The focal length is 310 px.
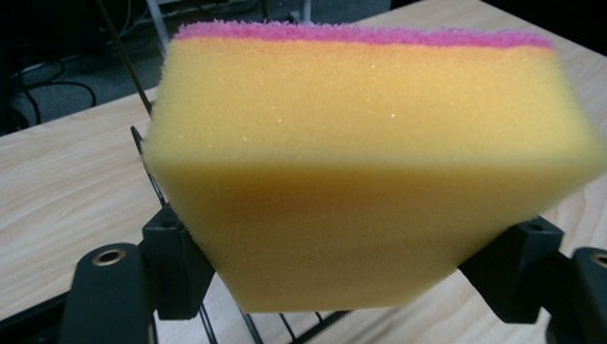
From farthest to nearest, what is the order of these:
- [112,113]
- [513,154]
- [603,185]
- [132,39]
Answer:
[132,39] > [112,113] > [603,185] > [513,154]

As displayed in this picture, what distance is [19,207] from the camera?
9.94 inches

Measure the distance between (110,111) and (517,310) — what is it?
1.224 feet

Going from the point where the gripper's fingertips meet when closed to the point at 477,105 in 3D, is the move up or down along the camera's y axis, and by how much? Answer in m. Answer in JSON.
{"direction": "up", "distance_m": 0.016}

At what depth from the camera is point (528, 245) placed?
0.065 meters

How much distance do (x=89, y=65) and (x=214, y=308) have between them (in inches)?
66.07

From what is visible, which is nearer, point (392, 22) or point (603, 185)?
point (603, 185)

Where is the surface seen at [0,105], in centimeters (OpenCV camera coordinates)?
(-120.3, -26.6, 122.8)

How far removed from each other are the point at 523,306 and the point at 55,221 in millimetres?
304

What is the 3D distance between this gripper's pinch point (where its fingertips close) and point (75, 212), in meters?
0.240

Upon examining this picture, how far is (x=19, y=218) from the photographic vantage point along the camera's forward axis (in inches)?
9.70

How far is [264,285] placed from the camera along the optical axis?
0.277 feet

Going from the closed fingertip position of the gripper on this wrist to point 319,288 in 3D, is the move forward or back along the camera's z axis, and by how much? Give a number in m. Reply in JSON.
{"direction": "back", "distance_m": 0.026}

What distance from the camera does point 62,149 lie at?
0.957 ft

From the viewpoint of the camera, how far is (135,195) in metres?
0.262

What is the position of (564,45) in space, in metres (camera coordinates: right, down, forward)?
(0.357, -0.174, 0.422)

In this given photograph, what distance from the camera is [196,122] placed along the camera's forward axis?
3.8cm

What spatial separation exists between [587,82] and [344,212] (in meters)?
0.479

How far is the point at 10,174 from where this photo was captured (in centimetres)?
27.3

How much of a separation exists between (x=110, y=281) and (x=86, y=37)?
1.630m

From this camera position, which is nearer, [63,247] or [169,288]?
[169,288]

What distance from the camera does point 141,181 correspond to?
271 mm

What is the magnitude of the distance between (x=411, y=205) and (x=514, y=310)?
0.046 metres

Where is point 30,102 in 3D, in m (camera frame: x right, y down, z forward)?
(-1.160, -0.297, 1.310)

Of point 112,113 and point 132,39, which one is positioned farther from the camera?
point 132,39

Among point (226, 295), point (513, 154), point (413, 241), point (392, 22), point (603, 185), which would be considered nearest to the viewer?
point (513, 154)

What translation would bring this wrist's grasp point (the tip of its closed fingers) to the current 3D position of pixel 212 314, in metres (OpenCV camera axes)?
(-0.070, 0.087, 0.092)
